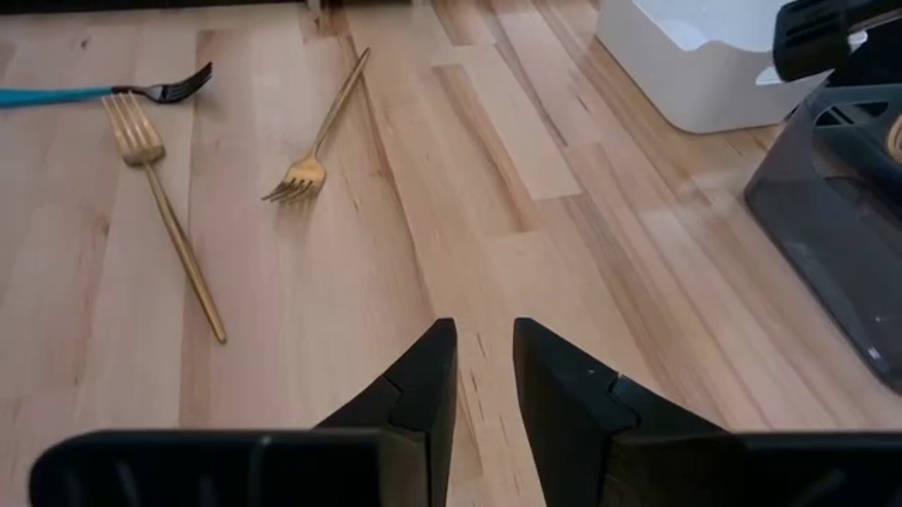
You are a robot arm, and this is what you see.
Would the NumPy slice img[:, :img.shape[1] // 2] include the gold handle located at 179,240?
Yes

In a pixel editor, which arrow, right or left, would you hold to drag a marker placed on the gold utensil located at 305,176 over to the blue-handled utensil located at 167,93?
Left

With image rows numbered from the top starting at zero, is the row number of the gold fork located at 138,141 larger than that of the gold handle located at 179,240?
No

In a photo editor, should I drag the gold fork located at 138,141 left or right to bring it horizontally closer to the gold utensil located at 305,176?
Right

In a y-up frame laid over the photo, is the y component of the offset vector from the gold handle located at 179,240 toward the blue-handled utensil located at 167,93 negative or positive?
Positive

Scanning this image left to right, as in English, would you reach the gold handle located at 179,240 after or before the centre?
Before

